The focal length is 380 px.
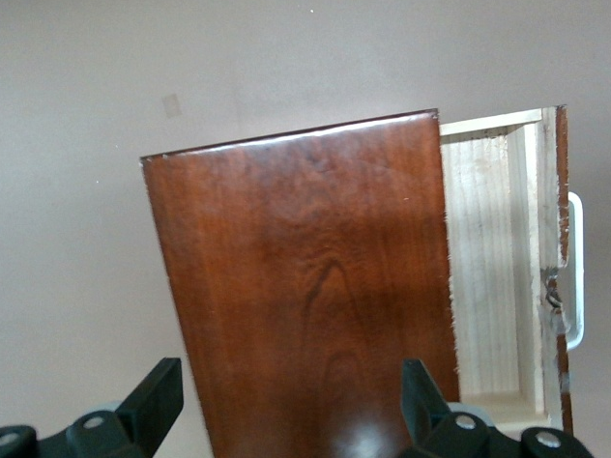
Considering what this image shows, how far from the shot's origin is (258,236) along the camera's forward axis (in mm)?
333

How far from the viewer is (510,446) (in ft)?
0.322

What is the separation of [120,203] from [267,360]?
1.201ft

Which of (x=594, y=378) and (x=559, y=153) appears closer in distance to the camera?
(x=559, y=153)

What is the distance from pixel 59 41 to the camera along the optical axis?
533 millimetres

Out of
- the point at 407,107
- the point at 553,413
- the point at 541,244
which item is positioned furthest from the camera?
the point at 407,107

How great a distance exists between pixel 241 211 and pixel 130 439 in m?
0.231

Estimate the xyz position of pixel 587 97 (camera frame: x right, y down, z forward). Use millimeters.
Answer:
(353, -165, 463)

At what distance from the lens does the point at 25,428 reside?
10.6 cm

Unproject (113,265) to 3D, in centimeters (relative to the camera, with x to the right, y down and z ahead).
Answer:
(-30.5, 5.8, 59.5)

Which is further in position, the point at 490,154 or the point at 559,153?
the point at 490,154

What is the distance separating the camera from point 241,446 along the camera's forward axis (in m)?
0.383

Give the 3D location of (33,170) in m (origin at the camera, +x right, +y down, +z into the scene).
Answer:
(-0.420, -0.090, 0.579)

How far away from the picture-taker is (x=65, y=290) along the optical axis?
2.020 ft

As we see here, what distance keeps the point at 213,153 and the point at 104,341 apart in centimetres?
47.2

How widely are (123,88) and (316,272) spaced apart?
414 mm

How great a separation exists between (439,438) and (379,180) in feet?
0.766

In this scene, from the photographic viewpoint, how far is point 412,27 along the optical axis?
1.549ft

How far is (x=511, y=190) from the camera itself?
378 mm

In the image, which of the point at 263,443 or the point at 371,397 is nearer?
the point at 371,397

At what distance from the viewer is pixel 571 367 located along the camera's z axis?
21.14 inches

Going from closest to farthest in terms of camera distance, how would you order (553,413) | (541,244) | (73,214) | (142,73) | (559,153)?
(559,153), (541,244), (553,413), (142,73), (73,214)

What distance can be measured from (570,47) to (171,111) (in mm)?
524
